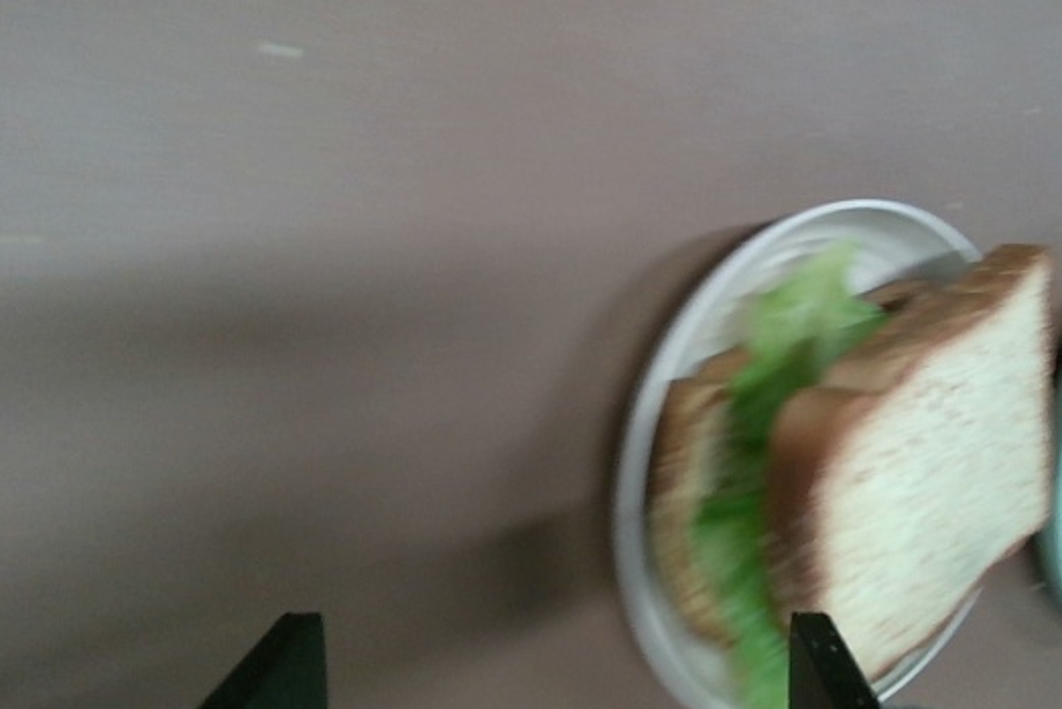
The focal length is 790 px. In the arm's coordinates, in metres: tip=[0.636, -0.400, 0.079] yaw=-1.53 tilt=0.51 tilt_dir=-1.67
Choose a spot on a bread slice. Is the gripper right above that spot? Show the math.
Bread slice: pixel (908, 484)
Going straight down, the gripper lands at: (439, 500)
Error right in the image ≈ 0.131 m
Error up in the image ≈ 0.000 m
Image right, in the arm's axes = (cos(yaw), sin(yaw)) = (cos(-1.53), sin(-1.53)) = (0.041, -0.999)
Image up, in the arm's axes = (-sin(yaw), cos(yaw)) = (0.999, 0.041)
Move = error right * image right + error up * image up = 0.131 * (0.041, -0.999) + 0.000 * (0.999, 0.041) = (0.005, -0.131) m
Goal = tip + move = (0.636, -0.400) + (0.005, -0.131) = (0.641, -0.531) m
Length of the move = sqrt(0.005^2 + (-0.131)^2) = 0.131 m
Lined up (within 0.02 m)? 0.131 >= 0.02, so no
